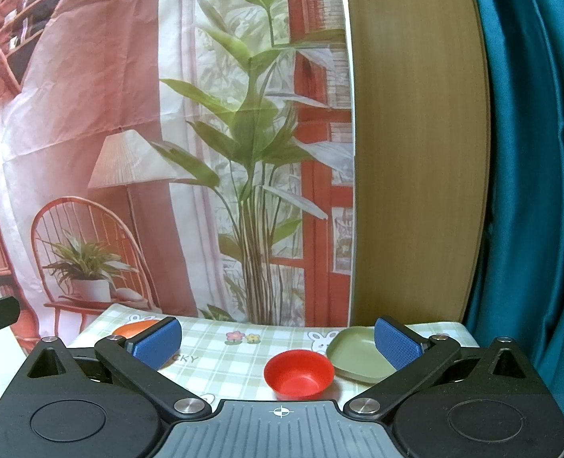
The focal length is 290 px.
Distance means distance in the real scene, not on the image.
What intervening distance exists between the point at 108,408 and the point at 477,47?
0.783 meters

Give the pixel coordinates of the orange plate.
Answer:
(134, 327)

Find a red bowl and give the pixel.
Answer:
(298, 373)

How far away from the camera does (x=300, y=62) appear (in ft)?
1.750

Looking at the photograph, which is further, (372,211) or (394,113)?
(372,211)

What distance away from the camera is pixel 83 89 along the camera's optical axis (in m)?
0.550

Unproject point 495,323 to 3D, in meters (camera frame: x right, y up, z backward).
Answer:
(0.498, -0.209, -0.539)

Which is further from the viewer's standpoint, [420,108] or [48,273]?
[48,273]

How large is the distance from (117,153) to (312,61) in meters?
0.472

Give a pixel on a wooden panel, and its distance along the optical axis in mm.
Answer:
[415, 150], 591 mm

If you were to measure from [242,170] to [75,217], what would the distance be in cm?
47.8

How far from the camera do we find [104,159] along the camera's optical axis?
0.605m

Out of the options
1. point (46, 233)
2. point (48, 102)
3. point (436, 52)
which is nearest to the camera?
point (436, 52)

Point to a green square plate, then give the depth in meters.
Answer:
[357, 353], 0.561 meters

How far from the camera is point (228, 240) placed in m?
0.669

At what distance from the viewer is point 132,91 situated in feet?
1.825

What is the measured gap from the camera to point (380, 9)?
1.634ft

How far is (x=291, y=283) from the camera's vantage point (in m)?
0.686

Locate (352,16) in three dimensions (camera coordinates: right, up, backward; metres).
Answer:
(0.153, 0.463, -0.513)

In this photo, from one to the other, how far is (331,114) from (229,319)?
55.7 centimetres

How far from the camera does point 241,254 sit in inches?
26.74
